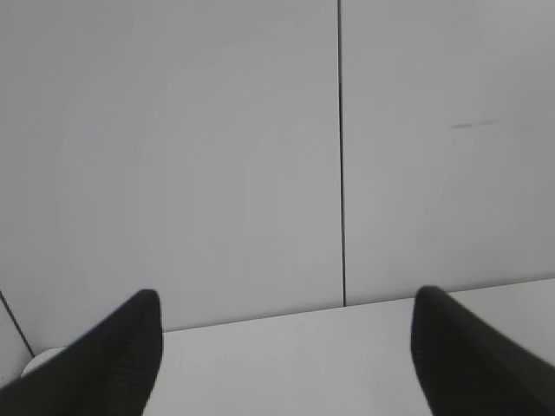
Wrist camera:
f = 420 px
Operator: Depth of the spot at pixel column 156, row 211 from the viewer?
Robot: Estimated at 46.0 centimetres.
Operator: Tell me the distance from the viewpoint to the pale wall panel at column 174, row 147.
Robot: It's about 42.7 centimetres away.
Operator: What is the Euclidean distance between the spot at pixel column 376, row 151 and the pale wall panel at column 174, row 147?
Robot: Straight line: 21.4 centimetres.
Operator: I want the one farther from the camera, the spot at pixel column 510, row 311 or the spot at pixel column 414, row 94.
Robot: The spot at pixel column 510, row 311 is the more distant one.
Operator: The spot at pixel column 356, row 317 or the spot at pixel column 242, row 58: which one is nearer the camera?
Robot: The spot at pixel column 242, row 58 sits closer.
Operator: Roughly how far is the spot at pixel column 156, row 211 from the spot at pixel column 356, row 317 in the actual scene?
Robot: About 26.4 centimetres, straight-line.
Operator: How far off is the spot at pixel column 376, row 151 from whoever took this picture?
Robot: Depth: 46.4 centimetres.
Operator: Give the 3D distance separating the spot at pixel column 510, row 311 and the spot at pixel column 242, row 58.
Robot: They're about 41.8 centimetres apart.
